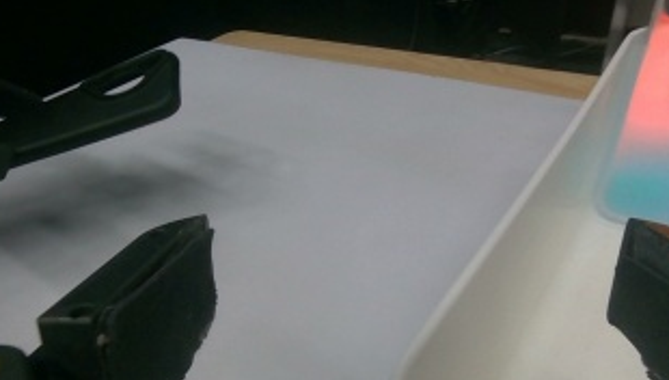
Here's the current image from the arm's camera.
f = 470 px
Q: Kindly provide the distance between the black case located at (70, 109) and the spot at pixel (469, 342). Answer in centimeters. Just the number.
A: 29.0
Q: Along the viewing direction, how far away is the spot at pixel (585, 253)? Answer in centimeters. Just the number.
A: 24.8
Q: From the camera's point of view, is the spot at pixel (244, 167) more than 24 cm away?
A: yes
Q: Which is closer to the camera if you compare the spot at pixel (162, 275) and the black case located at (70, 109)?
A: spot at pixel (162, 275)
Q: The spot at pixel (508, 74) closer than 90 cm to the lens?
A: yes
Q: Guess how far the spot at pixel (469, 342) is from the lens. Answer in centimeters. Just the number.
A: 14.0
